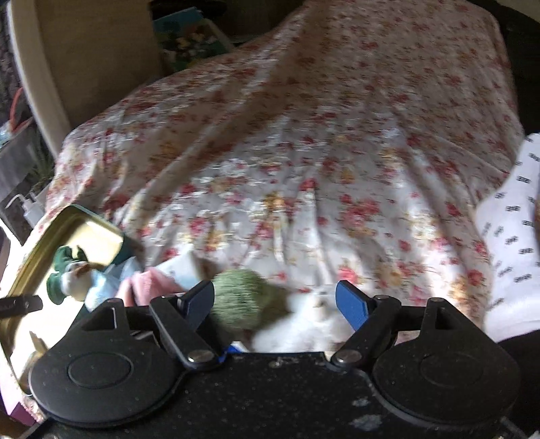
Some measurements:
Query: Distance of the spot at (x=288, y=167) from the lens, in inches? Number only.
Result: 13.9
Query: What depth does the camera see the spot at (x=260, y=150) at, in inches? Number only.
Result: 15.3
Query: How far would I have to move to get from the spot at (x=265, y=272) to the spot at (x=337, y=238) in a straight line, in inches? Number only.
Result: 3.4
